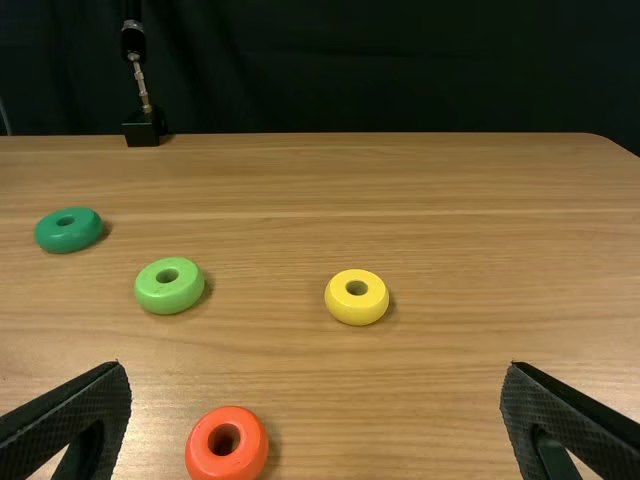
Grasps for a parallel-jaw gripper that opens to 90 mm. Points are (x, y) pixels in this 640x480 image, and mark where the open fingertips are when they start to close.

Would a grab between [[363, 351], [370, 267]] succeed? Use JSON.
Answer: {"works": true}

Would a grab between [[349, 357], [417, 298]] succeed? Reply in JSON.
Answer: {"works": false, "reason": "slips"}

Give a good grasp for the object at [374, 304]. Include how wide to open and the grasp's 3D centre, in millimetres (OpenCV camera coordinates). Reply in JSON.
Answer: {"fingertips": [[312, 299], [400, 309]], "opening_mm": 69, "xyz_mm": [33, 49, 304]}

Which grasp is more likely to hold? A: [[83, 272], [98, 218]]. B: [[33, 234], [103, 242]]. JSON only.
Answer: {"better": "B", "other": "slips"}

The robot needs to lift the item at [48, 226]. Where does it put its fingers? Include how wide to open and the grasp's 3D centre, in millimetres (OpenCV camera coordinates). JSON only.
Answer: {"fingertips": [[26, 250], [113, 221]], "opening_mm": 80, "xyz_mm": [-238, -7, 379]}

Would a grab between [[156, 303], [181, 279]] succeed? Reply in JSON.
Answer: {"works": false, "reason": "too_narrow"}

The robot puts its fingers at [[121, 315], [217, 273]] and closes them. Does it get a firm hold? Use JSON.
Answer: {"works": true}

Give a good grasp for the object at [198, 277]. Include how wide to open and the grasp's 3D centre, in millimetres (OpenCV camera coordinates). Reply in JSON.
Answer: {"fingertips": [[124, 306], [216, 277]], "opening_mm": 74, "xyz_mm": [-115, 41, 315]}

